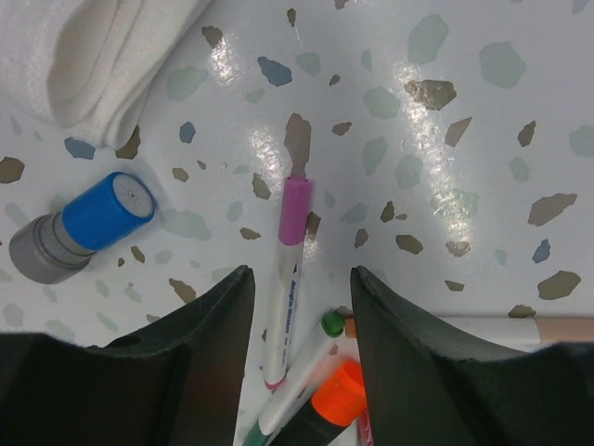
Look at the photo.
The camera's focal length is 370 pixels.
Measured along the approach axis, the fingertips are short of the blue-capped grey stick seen at (83, 228) by 2cm.
Relative to the jaws, the side-to-side position of the orange-and-black highlighter seen at (334, 400) is 2cm to the right.
The lateral correction needed for the blue-capped grey stick seen at (83, 228) is to the left.
The green-tipped pen seen at (306, 362) lies roughly 8cm from the fingertips.
From the fingertips, the distance to the purple-capped pen seen at (286, 288) comes to 4cm.
